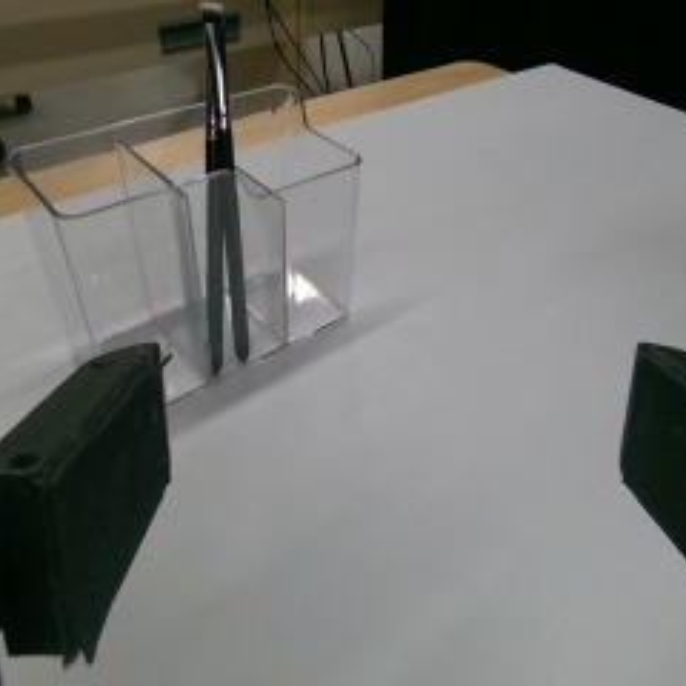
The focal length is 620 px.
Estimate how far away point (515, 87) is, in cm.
57.8
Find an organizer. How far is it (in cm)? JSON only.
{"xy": [115, 178], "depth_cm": 25.2}
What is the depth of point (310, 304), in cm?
29.3
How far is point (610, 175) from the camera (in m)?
0.450
